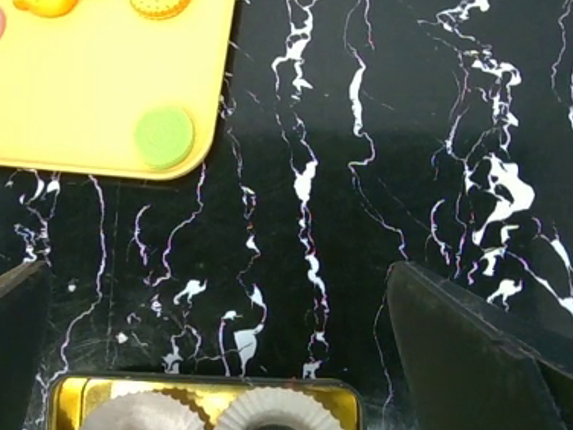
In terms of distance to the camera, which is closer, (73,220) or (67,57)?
(73,220)

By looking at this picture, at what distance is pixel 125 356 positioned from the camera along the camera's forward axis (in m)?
0.374

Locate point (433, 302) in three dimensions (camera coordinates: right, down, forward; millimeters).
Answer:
(29, 17, 122)

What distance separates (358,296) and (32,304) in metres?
0.264

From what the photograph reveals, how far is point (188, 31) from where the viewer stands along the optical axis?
1.385 ft

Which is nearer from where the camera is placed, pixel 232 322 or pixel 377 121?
pixel 232 322

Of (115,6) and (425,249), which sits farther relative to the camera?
(115,6)

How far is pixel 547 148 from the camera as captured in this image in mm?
388

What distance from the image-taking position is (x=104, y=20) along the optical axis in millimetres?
430

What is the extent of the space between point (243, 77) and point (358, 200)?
0.118 meters

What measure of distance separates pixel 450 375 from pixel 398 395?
25.8cm

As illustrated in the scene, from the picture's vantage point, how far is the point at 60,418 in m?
0.336

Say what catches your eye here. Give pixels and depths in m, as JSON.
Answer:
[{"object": "yellow tray", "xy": [67, 109], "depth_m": 0.415}]

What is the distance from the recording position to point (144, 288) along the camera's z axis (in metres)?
0.383

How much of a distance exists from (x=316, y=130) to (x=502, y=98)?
120mm

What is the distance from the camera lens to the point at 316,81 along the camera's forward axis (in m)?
0.409

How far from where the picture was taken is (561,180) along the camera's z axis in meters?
0.383

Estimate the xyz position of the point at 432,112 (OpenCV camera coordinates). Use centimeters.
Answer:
(9.4, -6.7, 39.8)
